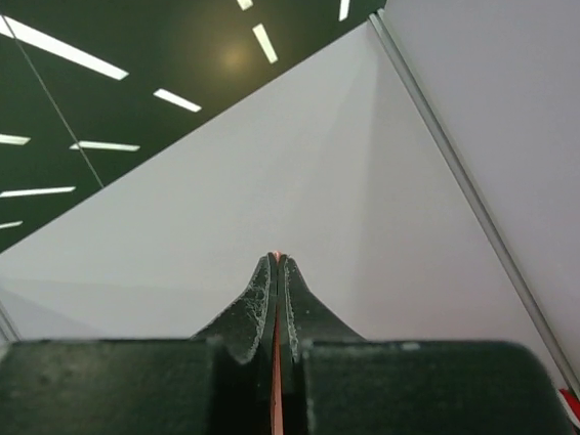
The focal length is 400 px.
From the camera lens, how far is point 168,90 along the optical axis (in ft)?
3.001

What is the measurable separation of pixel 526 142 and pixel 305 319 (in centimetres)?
62.2

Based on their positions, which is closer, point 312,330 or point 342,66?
point 312,330

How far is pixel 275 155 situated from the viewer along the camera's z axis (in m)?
0.922

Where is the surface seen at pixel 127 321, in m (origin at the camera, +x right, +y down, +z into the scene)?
(-0.417, 0.268, 1.020)

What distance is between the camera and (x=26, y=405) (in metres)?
0.031

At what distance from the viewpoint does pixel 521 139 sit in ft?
1.955

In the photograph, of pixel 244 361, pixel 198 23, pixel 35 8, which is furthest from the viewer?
pixel 198 23

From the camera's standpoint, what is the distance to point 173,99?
3.135ft

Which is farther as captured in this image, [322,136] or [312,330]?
[322,136]

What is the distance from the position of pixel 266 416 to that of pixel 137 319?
105.1 cm

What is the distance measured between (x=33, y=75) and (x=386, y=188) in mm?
724

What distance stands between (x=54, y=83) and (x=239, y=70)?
44.3 centimetres

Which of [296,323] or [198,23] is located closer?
[296,323]

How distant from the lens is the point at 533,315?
0.906 m

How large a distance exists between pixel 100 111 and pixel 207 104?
11.37 inches

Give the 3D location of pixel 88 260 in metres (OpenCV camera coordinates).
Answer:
(-0.507, 0.108, 0.996)

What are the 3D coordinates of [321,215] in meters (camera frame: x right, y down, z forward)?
(0.072, -0.005, 0.934)

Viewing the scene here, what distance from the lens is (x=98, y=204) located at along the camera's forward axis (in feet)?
3.173

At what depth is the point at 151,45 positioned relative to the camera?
76.7cm

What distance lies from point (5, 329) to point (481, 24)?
1.208 metres

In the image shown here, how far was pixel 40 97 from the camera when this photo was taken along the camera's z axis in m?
0.711

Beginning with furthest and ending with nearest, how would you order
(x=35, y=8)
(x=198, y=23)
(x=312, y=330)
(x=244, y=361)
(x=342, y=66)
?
(x=342, y=66), (x=198, y=23), (x=35, y=8), (x=312, y=330), (x=244, y=361)
